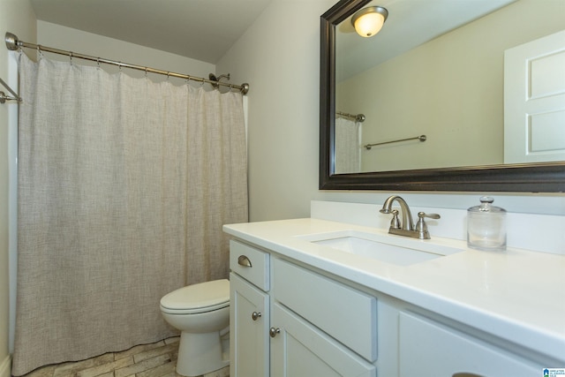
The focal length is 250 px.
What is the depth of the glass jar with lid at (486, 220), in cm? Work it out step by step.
Edge pixels: (486, 196), (486, 250)
Physical size ~ 15.4 cm
Size in the image = 250 - 196 = 54 px
Depth = focal length * physical size / size in the image = 250 * 15.4 / 54 = 71.3 cm
